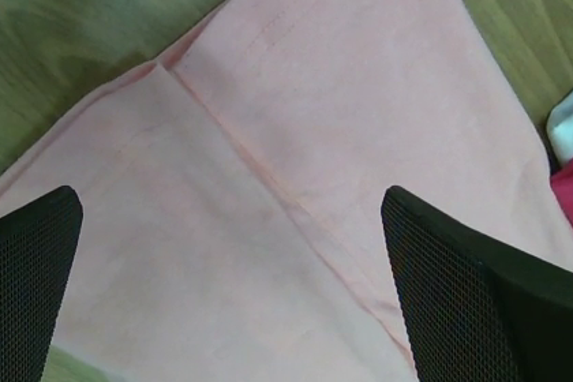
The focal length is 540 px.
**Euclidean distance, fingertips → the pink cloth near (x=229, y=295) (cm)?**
9.5

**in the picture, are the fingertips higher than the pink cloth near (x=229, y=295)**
yes

